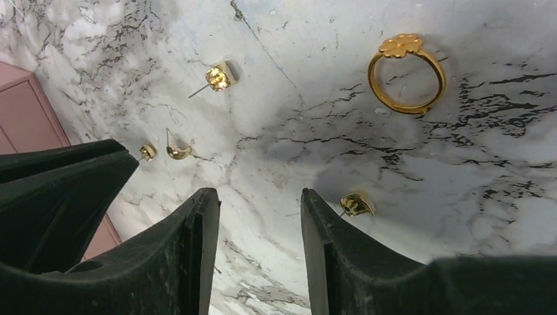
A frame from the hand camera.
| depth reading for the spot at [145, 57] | 16.9 centimeters |
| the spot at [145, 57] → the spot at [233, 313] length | 22.1 centimeters |
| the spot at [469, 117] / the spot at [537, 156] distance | 1.9 centimeters |
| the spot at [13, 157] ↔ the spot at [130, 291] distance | 15.8 centimeters |
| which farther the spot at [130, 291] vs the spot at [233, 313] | the spot at [233, 313] |
